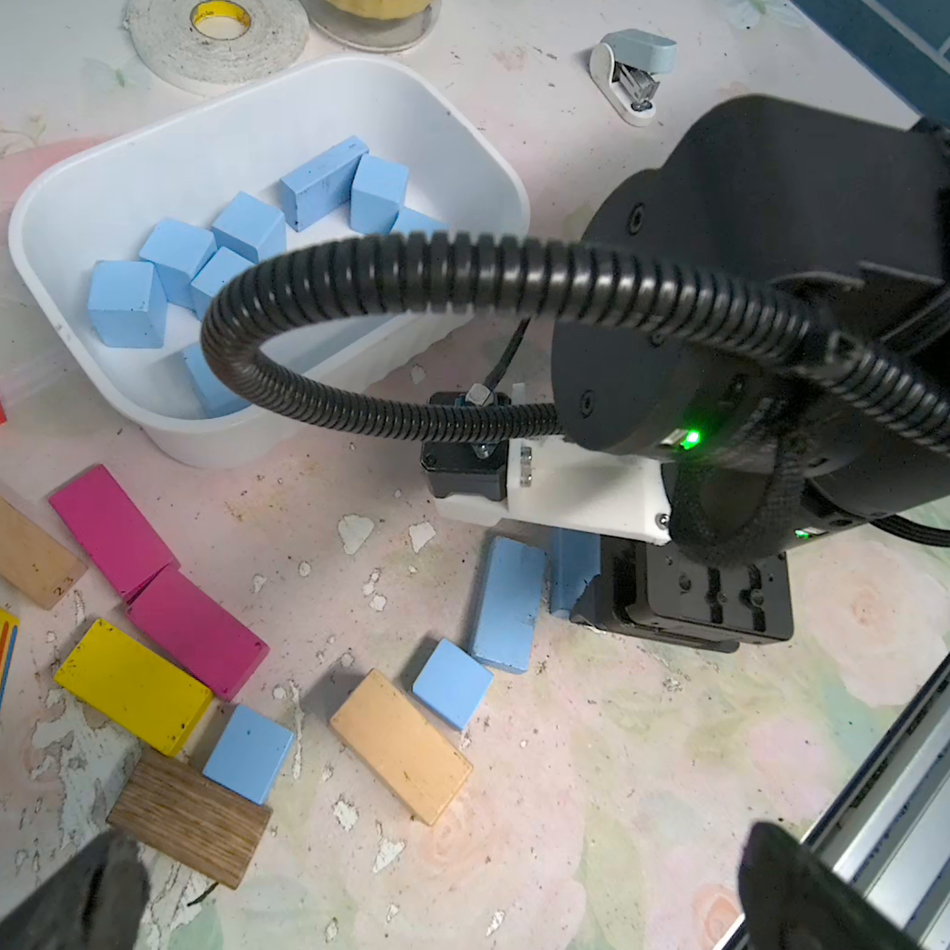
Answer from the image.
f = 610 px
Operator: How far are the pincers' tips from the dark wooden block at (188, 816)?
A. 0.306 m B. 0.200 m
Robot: B.
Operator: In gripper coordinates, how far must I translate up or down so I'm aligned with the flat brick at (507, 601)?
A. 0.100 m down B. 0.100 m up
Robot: A.
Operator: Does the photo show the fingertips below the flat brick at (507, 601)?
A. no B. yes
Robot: B.
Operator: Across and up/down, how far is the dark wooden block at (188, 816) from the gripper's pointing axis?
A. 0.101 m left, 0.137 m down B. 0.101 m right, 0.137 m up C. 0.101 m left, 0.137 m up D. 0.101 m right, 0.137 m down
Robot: A.
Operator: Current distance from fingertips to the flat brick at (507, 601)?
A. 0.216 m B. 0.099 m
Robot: A.
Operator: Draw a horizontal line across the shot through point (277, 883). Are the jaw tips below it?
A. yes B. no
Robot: B.
